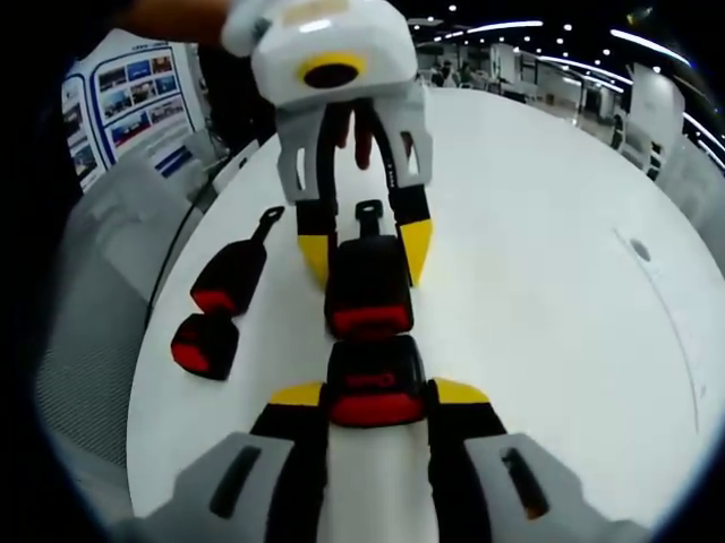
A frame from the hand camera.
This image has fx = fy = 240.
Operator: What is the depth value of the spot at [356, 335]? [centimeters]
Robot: 13.1 centimeters
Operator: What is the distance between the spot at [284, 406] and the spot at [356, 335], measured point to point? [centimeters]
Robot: 6.2 centimeters
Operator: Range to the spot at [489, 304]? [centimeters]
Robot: 15.1 centimeters
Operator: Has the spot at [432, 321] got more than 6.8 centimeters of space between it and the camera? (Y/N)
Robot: Y
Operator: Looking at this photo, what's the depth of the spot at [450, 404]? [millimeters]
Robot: 79 millimeters
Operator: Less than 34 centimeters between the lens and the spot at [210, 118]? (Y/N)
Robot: N
